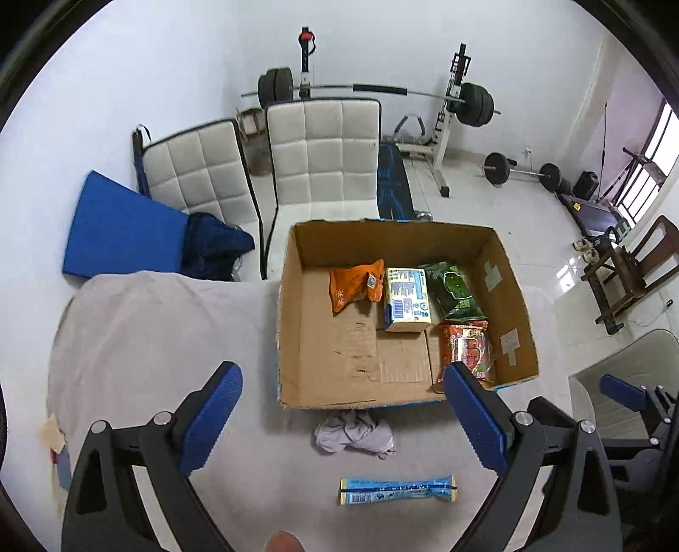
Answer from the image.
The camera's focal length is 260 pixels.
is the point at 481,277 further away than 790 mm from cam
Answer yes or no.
No
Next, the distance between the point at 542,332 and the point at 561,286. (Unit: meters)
About 1.408 m
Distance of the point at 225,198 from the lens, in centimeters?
About 83.7 cm
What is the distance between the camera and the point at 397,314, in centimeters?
About 36.4 cm
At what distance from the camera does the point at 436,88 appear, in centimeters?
About 138.9 cm
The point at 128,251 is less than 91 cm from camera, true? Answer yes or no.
Yes
